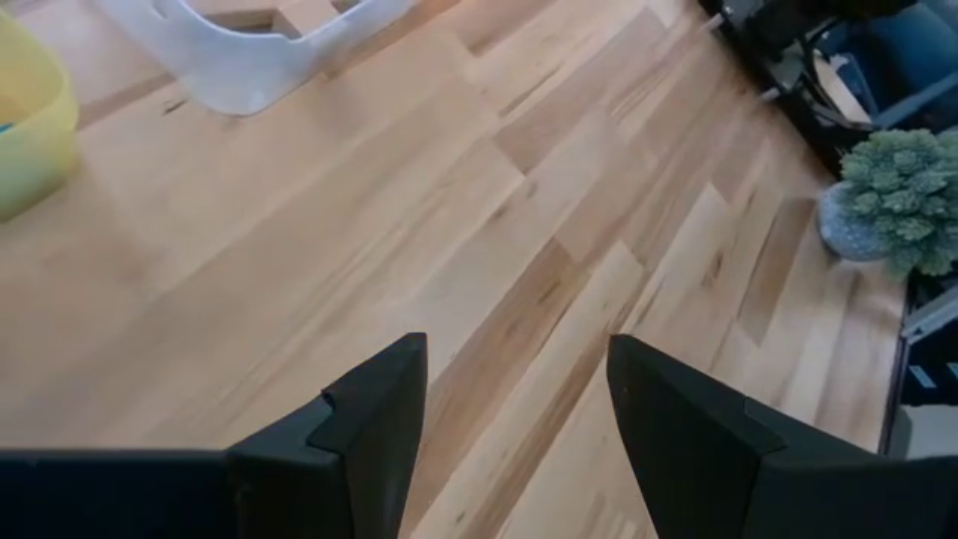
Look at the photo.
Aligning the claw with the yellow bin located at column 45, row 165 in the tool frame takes 8 inches left and 1 inch up.
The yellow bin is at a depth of 8 inches.
